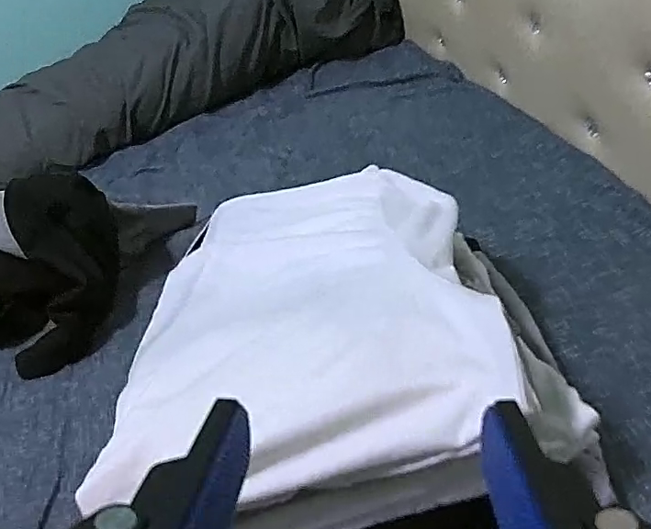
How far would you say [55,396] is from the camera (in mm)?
580

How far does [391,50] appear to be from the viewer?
0.955m

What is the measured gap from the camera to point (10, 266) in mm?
664

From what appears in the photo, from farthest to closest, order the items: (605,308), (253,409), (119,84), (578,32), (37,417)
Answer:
1. (119,84)
2. (37,417)
3. (578,32)
4. (605,308)
5. (253,409)

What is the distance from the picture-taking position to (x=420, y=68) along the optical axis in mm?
857

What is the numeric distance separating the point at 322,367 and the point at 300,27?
2.721 feet

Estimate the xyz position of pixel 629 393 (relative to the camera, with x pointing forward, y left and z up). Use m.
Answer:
(0.356, -0.218, -0.094)

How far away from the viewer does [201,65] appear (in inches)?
38.33

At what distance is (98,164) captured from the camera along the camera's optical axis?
3.326 feet

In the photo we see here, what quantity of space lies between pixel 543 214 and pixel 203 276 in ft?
1.099

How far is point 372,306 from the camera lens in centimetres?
28.4

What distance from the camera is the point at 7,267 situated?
26.09 inches

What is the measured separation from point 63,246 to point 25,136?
20.19 inches

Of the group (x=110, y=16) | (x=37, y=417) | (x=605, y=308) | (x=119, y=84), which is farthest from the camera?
(x=110, y=16)

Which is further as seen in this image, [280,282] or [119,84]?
[119,84]

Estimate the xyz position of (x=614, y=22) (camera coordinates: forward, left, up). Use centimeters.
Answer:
(42.6, -25.8, 22.1)

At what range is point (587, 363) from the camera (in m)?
0.395

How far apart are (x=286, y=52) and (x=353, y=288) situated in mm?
799

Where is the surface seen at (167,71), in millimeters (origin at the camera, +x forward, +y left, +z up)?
(977, 298, 358)

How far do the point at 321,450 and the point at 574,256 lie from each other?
0.343 meters

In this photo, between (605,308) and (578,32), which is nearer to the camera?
(605,308)

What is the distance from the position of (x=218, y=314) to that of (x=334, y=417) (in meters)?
0.140

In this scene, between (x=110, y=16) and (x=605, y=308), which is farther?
(x=110, y=16)
